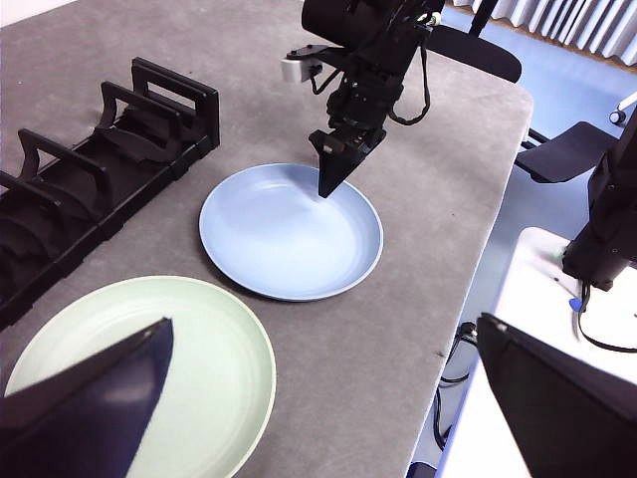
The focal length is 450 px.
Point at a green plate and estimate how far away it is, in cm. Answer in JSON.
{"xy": [208, 367], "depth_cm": 39.4}
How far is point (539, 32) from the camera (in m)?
3.18
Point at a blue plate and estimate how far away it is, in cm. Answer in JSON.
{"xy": [279, 239], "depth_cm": 50.7}
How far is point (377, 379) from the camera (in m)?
0.09
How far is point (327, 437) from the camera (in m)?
0.37
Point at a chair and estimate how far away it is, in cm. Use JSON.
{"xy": [567, 149], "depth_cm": 137.4}
